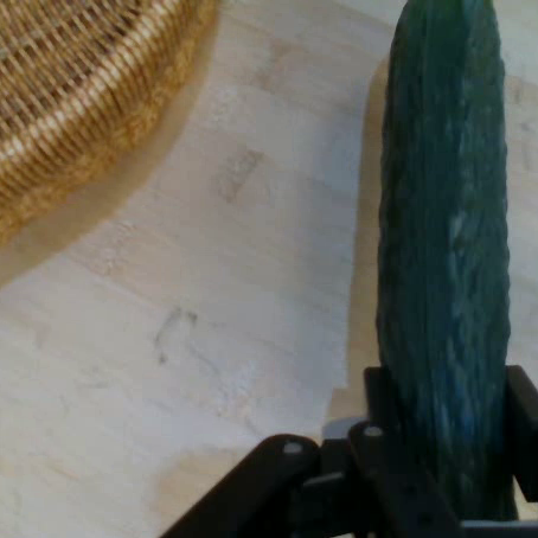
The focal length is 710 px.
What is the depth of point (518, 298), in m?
0.247
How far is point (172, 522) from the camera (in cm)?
23.7
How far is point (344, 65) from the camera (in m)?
0.283
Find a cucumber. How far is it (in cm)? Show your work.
Location: (443, 325)
Endpoints: (379, 261), (508, 258)
Apparent size = sqrt((508 - 379)^2 + (261 - 258)^2) = 129 px
Physical size: about 3.1 cm
Depth = focal length * physical size / apparent size = 710 * 3.1 / 129 = 17.1 cm
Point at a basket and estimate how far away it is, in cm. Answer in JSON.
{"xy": [50, 88], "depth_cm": 28.3}
